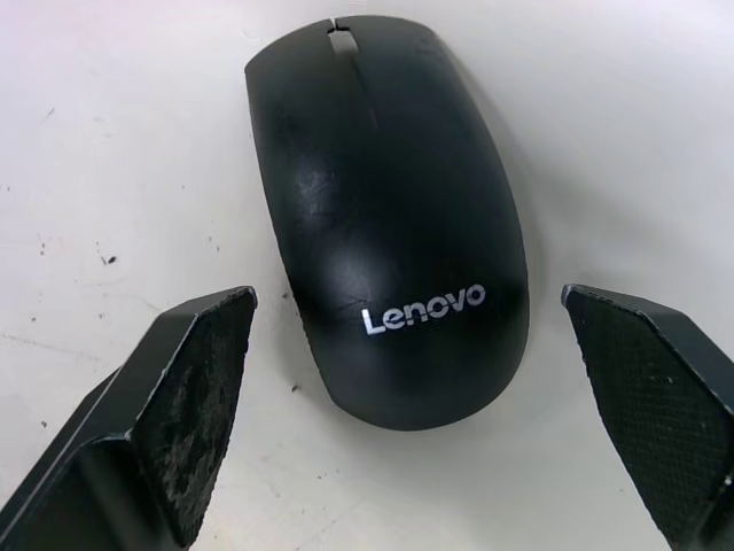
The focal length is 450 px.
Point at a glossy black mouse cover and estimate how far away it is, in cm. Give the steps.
Pixel: (391, 203)
Edge pixels: (281, 255), (507, 184)
Size in pixels = √((507 − 281)² + (255 − 184)²) = 237 px
Actual size ≈ 5.6 cm
Distance from the camera = focal length × actual size ÷ size in pixels = 450 × 5.6 ÷ 237 = 10.6 cm
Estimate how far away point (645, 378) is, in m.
0.072
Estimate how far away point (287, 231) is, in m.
0.103
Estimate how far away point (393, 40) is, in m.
0.121
